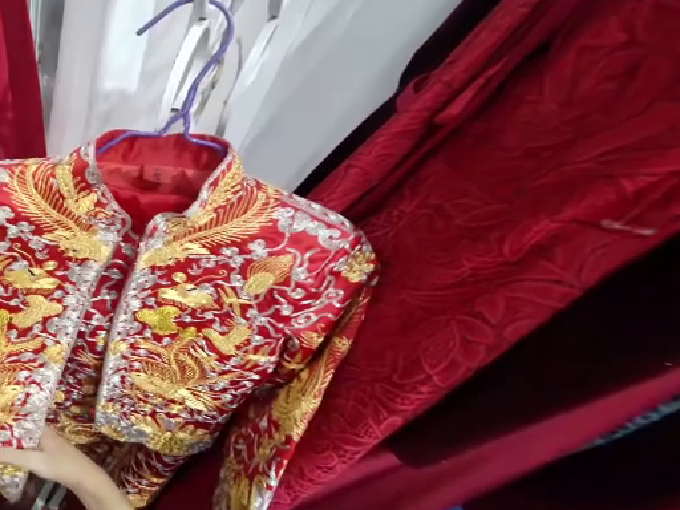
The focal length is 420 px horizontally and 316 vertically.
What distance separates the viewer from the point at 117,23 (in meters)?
0.492

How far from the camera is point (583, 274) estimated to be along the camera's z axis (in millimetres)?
351

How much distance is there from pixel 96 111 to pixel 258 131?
238 millimetres

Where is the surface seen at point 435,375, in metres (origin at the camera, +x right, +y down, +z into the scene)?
(0.057, 0.112, 0.389)

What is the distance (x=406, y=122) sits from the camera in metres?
0.392

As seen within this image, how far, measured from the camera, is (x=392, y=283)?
0.438 m

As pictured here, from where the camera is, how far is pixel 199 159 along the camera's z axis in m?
0.338

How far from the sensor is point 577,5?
1.186 feet

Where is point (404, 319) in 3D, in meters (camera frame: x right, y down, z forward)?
(0.043, 0.067, 0.418)

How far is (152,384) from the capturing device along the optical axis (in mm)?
472

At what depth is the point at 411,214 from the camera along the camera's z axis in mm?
419

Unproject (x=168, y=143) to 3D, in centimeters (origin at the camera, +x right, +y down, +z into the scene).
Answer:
(-11.2, -11.6, 31.6)

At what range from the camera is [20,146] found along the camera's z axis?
0.464 metres

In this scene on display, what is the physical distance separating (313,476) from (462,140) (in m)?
0.395
